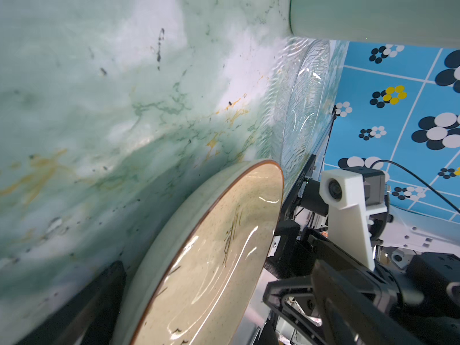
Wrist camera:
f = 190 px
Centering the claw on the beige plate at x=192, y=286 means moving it 0.7 inches left and 2.3 inches down.
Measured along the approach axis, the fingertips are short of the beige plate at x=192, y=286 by 1.1 inches.
